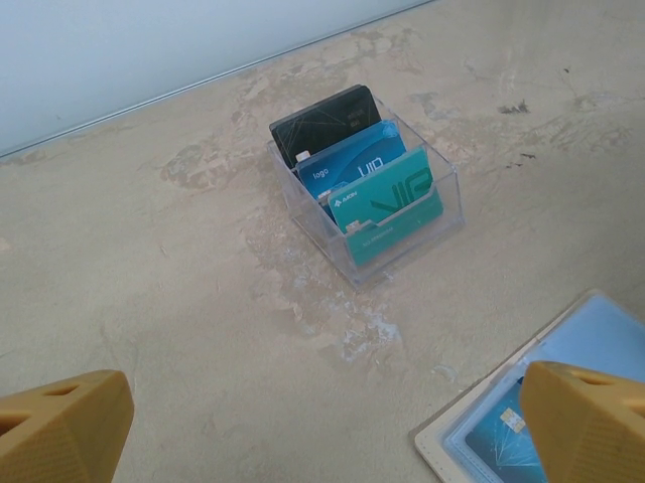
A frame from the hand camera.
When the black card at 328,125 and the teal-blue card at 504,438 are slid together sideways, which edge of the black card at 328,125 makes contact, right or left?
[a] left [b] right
b
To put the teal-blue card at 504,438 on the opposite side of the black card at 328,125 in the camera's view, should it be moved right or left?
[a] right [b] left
b
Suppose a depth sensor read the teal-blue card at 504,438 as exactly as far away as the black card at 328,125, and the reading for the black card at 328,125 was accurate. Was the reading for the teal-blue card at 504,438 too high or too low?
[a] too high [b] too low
a
